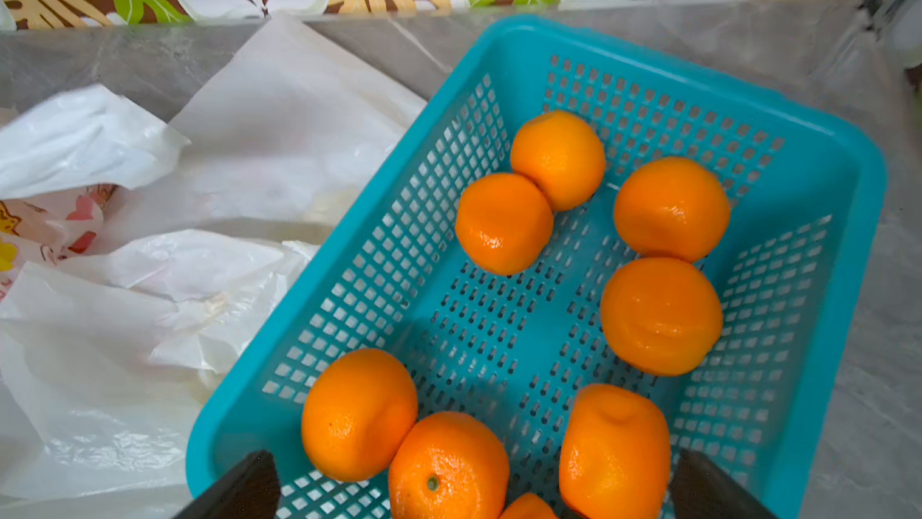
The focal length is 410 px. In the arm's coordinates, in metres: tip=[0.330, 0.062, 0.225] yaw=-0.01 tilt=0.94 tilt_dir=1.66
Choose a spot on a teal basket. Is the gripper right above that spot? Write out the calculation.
Teal basket: pixel (839, 179)
Going straight down, the gripper lands at: (517, 469)
Error right in the image ≈ 0.191 m
Error up in the image ≈ 0.136 m
Image right, in the arm's axes = (cos(yaw), sin(yaw)) = (cos(-0.01), sin(-0.01)) = (1.000, -0.010)
Image up, in the arm's axes = (-sin(yaw), cos(yaw)) = (0.010, 1.000)
Move = error right × image right + error up × image up = 0.191 × (1.000, -0.010) + 0.136 × (0.010, 1.000) = (0.192, 0.134) m
New position = tip + move = (0.330, 0.062) + (0.192, 0.134) = (0.522, 0.196) m
Distance to move = √(0.192² + 0.134²) = 0.234 m
Lined up (within 0.02 m)? 0.234 ≥ 0.02, so no
